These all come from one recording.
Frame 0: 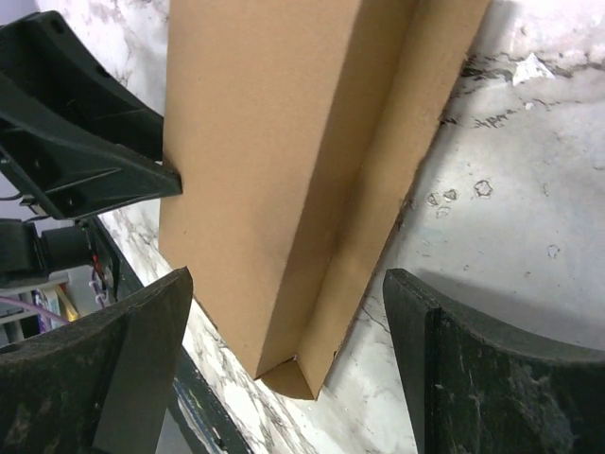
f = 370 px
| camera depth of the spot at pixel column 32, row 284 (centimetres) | 50.1 |
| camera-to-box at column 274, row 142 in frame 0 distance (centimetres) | 15.3 |
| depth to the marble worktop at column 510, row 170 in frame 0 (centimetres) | 11.8 |
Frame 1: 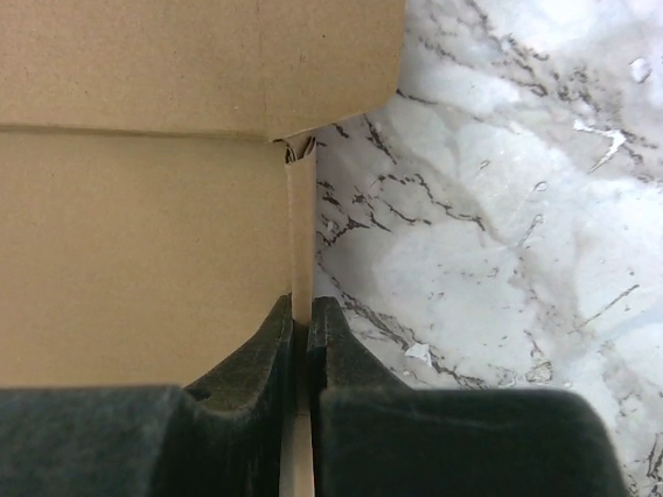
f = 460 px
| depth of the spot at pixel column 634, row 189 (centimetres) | 13.7 |
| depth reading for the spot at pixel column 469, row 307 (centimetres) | 15.7 |
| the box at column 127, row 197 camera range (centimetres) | 14.8 |
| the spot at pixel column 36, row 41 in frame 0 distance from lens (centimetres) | 22.1 |
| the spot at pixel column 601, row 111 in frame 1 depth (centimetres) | 13.0 |
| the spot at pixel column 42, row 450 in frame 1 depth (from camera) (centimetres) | 3.1 |
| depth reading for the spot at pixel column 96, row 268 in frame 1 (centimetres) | 16.0 |
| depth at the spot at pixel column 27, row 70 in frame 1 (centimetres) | 12.3 |
